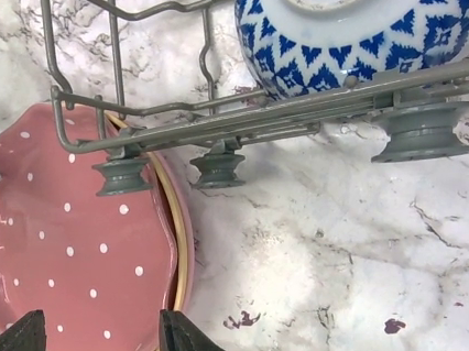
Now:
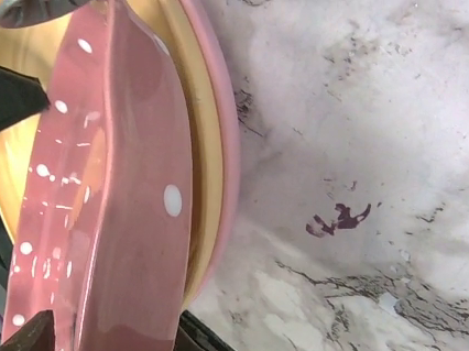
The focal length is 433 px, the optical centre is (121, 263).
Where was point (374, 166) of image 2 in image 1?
[263, 293]
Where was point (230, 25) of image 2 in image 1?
[191, 201]
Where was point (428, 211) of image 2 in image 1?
[288, 321]
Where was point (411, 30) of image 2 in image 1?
[283, 231]
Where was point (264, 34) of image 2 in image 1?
[211, 212]
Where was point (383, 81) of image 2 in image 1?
[270, 252]
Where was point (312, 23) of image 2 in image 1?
[237, 214]
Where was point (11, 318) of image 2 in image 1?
out of view
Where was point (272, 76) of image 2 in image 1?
[213, 234]
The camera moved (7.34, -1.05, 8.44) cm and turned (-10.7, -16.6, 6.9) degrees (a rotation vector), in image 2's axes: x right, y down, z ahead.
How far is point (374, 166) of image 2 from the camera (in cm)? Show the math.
In image 1: (263, 293)
Lens distortion: small
Corrected for the turn = (263, 293) rotated by (10.7, 16.6, -6.9) degrees = (422, 181)
Parallax in x = 422 - 374 = 48 px
Pixels from centre = 422 - 121 = 301 px
Depth = (focal length · move right - pixels from centre · move ahead) / parallax = (433 · 7.34 - 301 · 8.44) / 48 = (3178.22 - 2540.44) / 48 = 637.78 / 48 = 13.3 cm
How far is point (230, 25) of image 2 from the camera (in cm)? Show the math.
In image 1: (191, 201)
Lens distortion: small
Corrected for the turn = (191, 201) rotated by (10.7, 16.6, -6.9) degrees = (323, 87)
Parallax in x = 323 - 230 = 93 px
Pixels from centre = 323 - 121 = 202 px
Depth = (focal length · move right - pixels from centre · move ahead) / parallax = (433 · 7.34 - 202 · 8.44) / 93 = (3178.22 - 1704.88) / 93 = 1473.34 / 93 = 15.8 cm
